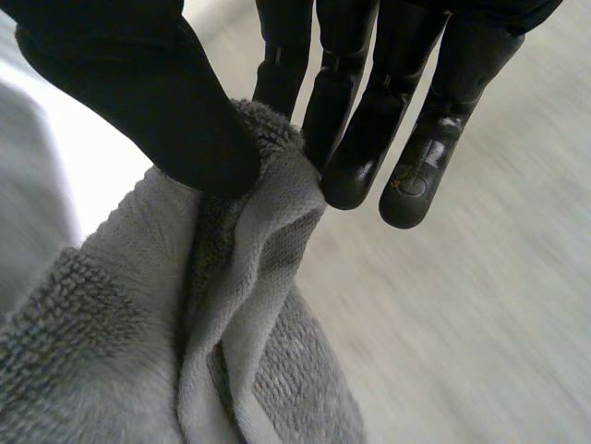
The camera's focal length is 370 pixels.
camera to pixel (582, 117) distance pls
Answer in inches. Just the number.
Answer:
21.4
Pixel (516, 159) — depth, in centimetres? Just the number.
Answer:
56.9
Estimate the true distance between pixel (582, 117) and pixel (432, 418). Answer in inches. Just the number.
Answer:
19.9
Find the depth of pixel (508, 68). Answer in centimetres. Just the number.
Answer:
60.2
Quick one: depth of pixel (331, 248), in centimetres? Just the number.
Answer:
65.6
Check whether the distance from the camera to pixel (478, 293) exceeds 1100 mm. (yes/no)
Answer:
no
